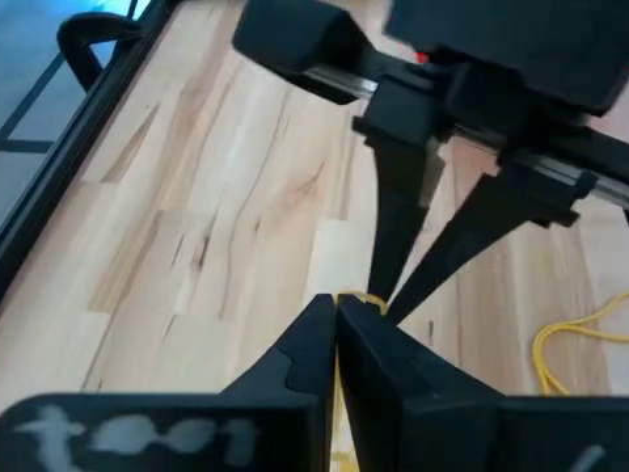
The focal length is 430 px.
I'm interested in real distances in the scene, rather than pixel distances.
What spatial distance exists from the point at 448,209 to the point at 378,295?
168 mm

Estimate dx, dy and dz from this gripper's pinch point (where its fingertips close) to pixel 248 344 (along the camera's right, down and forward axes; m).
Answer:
(-0.048, 0.048, 0.158)

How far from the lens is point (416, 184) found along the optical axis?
145 millimetres

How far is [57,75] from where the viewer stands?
2.039 m

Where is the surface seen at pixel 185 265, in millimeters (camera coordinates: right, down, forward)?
(-94, 22, 306)

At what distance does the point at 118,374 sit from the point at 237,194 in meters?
0.155

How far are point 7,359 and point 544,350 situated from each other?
344 mm

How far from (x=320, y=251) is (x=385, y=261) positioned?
0.144 m

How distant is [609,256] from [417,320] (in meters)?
0.130

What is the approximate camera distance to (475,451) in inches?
1.68

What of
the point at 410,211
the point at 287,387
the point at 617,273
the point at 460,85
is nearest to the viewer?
the point at 287,387

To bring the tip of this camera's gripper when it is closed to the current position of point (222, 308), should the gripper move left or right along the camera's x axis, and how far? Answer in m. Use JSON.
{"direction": "left", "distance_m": 0.069}

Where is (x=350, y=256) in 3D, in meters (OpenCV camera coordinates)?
(0.025, 0.014, 0.294)

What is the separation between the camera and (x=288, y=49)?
0.145 m

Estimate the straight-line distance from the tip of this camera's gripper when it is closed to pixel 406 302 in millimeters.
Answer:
55

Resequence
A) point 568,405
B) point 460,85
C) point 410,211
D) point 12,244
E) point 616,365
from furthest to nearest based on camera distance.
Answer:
point 12,244
point 616,365
point 410,211
point 460,85
point 568,405

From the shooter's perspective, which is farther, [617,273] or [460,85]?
[617,273]

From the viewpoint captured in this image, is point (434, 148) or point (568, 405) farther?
point (434, 148)

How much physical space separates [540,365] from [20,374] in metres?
0.325

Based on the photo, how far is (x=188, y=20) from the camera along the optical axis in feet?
1.641

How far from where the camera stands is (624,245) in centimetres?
27.5

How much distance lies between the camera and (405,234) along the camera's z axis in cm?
15.2

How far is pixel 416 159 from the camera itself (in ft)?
0.454

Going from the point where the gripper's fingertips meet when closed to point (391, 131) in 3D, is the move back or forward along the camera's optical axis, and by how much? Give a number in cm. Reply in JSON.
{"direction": "forward", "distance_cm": 2.6}

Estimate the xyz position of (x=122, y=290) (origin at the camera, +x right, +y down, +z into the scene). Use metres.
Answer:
(-0.138, 0.039, 0.300)

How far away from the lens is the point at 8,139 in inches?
70.93

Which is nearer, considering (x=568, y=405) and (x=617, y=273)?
(x=568, y=405)
